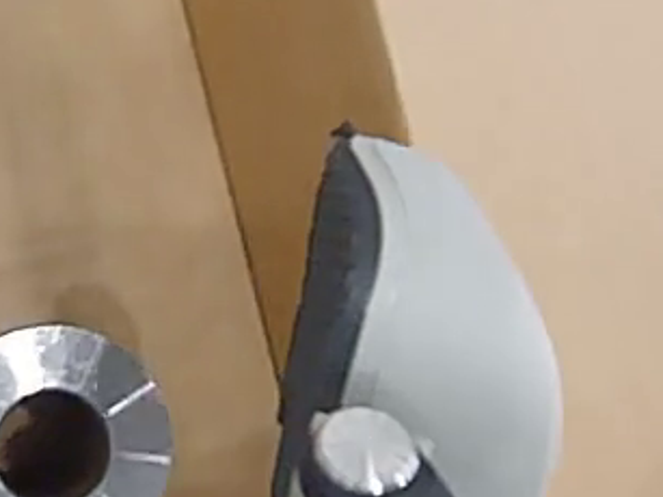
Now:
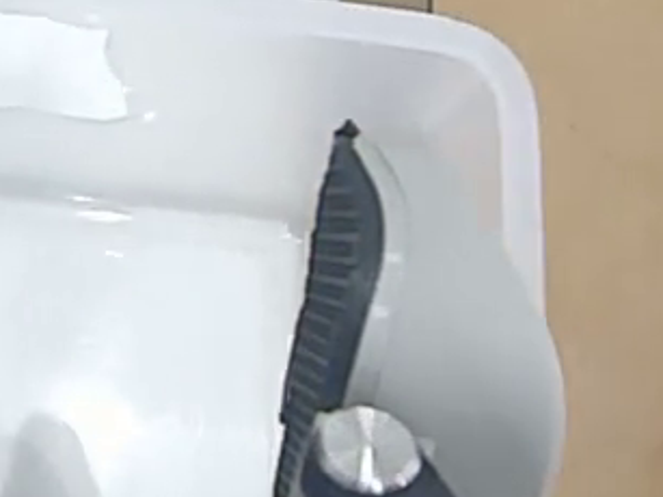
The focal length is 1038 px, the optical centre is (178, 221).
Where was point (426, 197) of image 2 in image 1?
moved
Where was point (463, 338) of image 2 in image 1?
moved
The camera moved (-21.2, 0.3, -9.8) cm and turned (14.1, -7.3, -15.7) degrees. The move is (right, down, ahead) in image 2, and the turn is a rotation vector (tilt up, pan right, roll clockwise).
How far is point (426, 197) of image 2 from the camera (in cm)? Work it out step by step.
Match in image 1: it moved, so can't triangulate
Depth ≈ 11.0 cm
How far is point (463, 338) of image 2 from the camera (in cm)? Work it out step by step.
Match in image 1: it moved, so can't triangulate
Depth ≈ 10.0 cm
